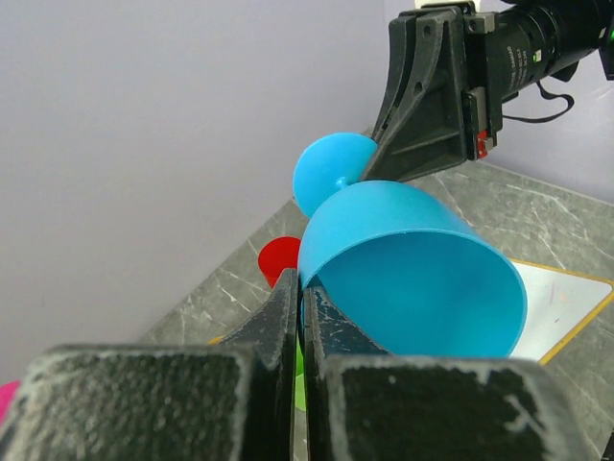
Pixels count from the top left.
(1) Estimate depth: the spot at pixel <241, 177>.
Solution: Approx. 767 millimetres
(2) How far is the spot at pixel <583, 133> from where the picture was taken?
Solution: Approx. 725 millimetres
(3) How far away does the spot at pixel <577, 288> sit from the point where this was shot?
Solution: Approx. 520 millimetres
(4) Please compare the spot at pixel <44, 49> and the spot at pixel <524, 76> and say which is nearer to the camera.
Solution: The spot at pixel <524, 76>
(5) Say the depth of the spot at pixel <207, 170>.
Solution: Approx. 697 millimetres
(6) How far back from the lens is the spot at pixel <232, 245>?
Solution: Approx. 840 millimetres
